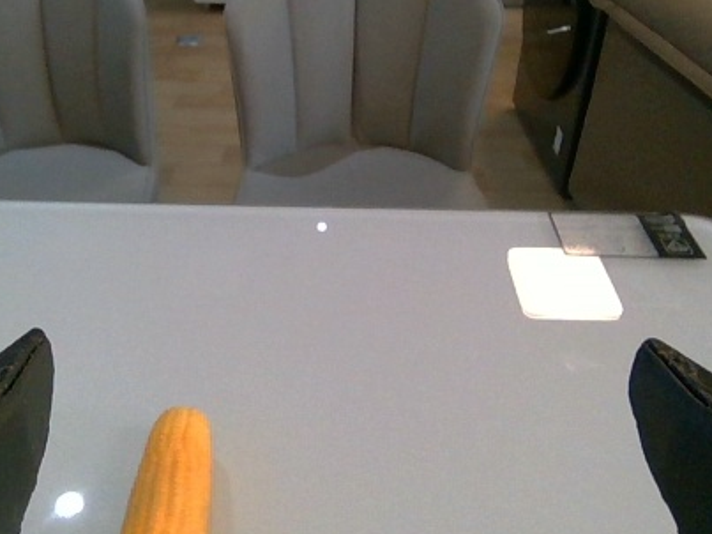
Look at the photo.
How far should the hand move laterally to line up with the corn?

2.9 inches left

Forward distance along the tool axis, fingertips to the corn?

6.6 inches

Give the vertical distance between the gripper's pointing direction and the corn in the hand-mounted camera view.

10.8 inches down

